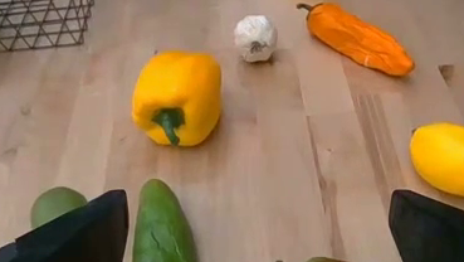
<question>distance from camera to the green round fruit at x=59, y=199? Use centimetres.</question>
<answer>30.8</answer>
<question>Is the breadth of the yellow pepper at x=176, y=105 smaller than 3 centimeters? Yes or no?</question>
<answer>no</answer>
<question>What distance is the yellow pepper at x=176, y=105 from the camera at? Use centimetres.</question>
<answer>33.2</answer>
